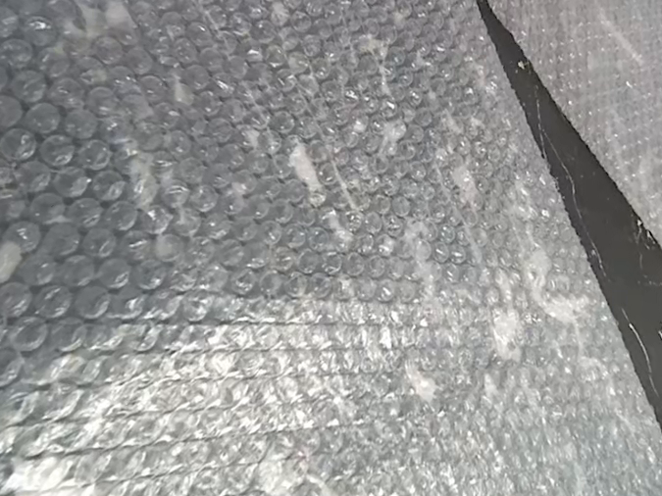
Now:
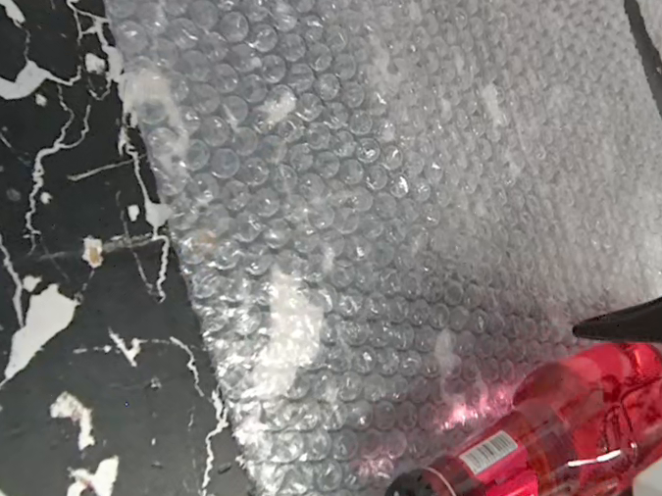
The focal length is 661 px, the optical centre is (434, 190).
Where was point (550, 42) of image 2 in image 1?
[374, 74]
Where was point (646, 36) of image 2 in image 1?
[498, 24]
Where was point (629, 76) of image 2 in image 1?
[482, 83]
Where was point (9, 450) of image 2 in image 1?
out of view
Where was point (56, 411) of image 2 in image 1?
out of view
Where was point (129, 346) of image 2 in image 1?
out of view
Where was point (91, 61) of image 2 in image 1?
out of view
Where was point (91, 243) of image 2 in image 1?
out of view
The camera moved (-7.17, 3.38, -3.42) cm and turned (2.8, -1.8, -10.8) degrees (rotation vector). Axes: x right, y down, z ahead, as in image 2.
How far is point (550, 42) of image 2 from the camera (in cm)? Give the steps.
Match in image 1: (374, 74)
Lens distortion: small, but non-square pixels can throw off triangulation
Depth ≈ 35.0 cm
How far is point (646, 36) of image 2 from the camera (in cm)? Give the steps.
Match in image 1: (498, 24)
Lens distortion: small, but non-square pixels can throw off triangulation
Depth ≈ 42.1 cm
